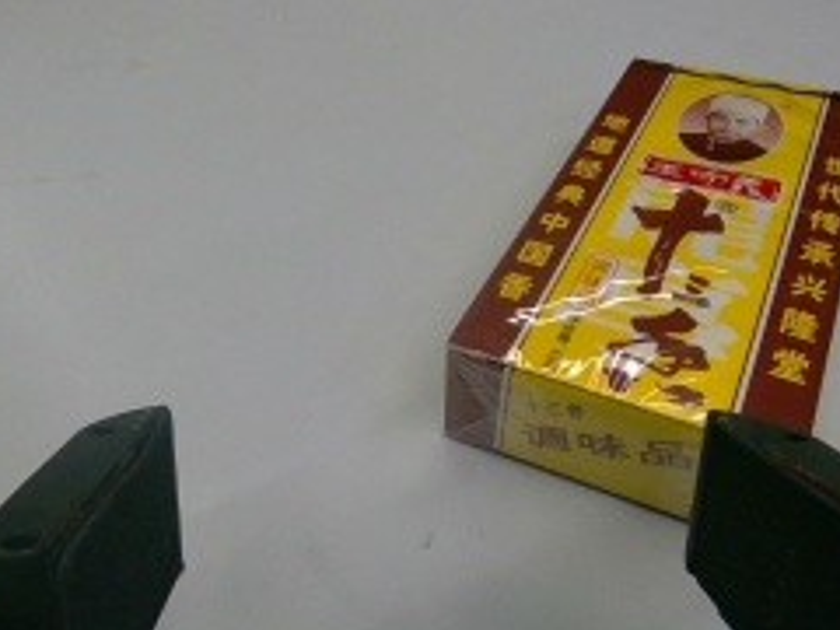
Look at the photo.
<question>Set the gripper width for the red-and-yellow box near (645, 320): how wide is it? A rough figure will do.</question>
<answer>0.06 meters</answer>
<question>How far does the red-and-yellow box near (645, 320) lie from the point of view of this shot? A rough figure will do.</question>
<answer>0.13 meters</answer>
